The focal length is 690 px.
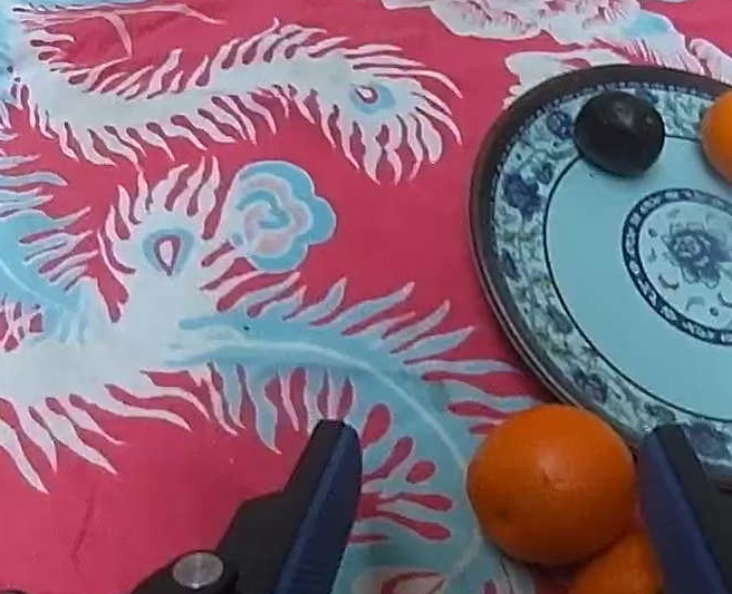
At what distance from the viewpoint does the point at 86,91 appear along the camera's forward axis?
20.6cm

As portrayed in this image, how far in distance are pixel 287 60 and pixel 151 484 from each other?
5.56 inches

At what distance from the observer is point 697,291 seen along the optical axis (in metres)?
0.18

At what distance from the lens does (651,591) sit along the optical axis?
0.12 meters

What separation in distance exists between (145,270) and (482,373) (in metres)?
0.09

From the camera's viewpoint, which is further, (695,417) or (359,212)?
(359,212)

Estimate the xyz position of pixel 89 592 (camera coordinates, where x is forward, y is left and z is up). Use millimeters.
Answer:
(135, 64, -65)

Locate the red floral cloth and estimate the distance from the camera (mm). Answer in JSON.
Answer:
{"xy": [188, 194], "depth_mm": 189}

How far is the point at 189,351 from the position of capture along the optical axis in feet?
0.54

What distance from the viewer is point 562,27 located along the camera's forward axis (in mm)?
241

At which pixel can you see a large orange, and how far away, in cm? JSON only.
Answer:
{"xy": [550, 484], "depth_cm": 12.4}

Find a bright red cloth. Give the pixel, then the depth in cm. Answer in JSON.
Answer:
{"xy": [345, 83], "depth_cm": 21.6}

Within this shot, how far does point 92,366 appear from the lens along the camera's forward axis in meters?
0.16

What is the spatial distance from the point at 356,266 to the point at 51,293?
0.274 ft

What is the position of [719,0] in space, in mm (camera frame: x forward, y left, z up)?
(265, -160, 139)

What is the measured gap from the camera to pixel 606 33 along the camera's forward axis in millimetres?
239

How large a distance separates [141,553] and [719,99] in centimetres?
20.7

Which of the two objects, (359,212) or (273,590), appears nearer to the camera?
(273,590)

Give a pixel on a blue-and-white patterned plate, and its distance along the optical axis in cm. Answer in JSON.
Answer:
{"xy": [695, 270], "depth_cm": 18.0}

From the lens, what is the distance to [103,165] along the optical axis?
19.3cm

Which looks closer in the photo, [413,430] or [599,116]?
[413,430]
